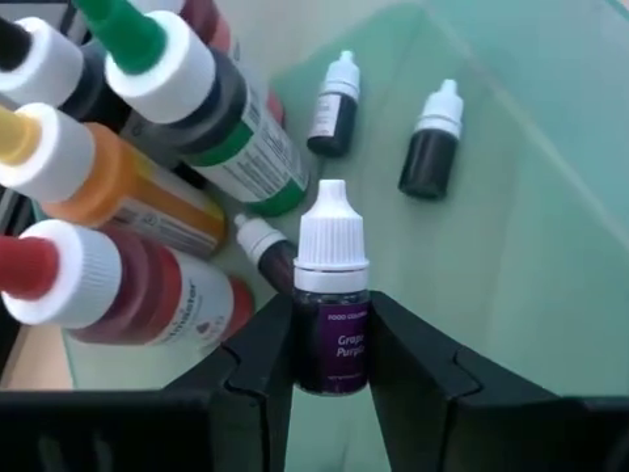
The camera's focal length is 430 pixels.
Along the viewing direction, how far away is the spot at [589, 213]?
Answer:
Approx. 15.7 cm.
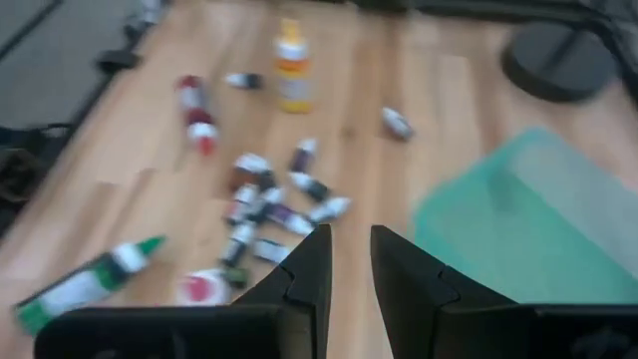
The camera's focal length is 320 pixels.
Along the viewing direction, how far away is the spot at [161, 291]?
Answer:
Approx. 30.1 cm.
